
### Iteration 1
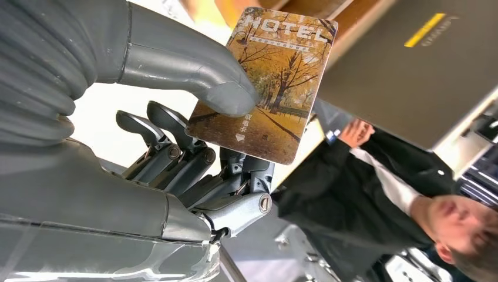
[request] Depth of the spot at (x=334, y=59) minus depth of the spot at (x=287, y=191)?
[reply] about -35.6 centimeters
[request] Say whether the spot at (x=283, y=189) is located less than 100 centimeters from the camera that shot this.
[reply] yes
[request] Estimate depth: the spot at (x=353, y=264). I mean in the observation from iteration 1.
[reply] about 97.6 centimeters

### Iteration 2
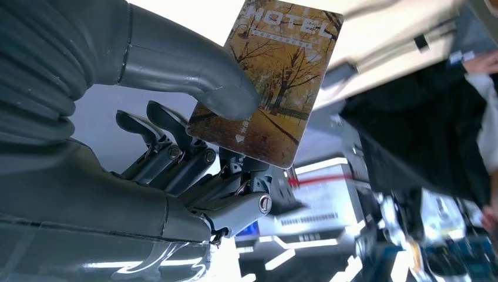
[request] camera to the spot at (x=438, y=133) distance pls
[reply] about 66.6 centimeters
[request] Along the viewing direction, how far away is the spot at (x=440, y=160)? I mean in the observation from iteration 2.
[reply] about 66.4 centimeters
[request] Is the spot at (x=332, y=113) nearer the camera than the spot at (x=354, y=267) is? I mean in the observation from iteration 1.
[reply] yes
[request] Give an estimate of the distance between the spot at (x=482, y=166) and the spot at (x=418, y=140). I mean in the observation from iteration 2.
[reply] about 15.3 centimeters
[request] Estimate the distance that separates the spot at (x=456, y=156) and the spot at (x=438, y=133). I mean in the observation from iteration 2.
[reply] about 7.3 centimeters
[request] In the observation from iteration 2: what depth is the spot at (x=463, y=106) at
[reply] about 65.3 centimeters
